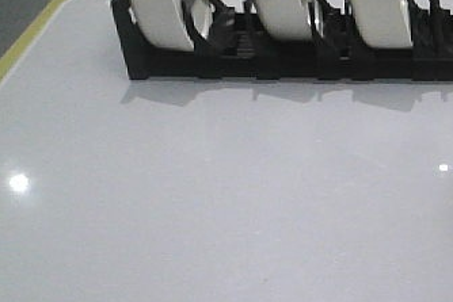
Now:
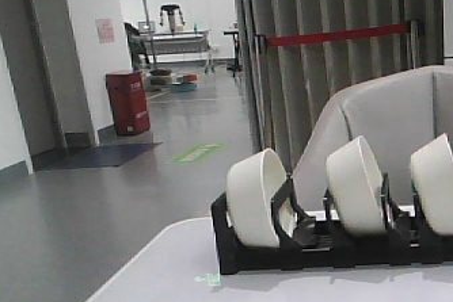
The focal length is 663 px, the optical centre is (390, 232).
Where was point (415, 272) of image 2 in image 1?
[345, 90]
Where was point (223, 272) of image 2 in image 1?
[132, 77]
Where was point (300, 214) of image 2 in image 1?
[216, 6]
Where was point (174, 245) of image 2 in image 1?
[73, 32]
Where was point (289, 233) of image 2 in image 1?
[204, 34]
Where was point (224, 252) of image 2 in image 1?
[131, 54]
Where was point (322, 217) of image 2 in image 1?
[242, 4]
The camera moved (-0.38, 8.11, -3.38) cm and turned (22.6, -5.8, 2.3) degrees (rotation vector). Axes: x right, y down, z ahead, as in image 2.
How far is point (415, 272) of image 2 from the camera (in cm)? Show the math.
Same point in image 1: (345, 90)
Lens distortion: small
Without the rotation = (345, 90) rotated by (-22.6, 5.8, -2.3) degrees = (413, 356)
Parallax in y = 356 − 272 = 84 px
Pixels from centre = 356 − 232 = 124 px
Depth = (focal length × move down − pixels from centre × move ahead) ÷ parallax = (663 × 8.11 − 124 × (-3.38)) ÷ 84 = (5376.93 − (-419.12)) ÷ 84 = 5796.05 ÷ 84 = 69.0 cm
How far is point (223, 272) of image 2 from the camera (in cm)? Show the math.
Same point in image 1: (132, 77)
Lens distortion: small
Without the rotation = (132, 77) rotated by (-22.6, 5.8, -2.3) degrees = (209, 352)
Parallax in y = 352 − 272 = 80 px
Pixels from centre = 352 − 232 = 120 px
Depth = (focal length × move down − pixels from centre × move ahead) ÷ parallax = (663 × 8.11 − 120 × (-3.38)) ÷ 80 = (5376.93 − (-405.6)) ÷ 80 = 5782.53 ÷ 80 = 72.3 cm
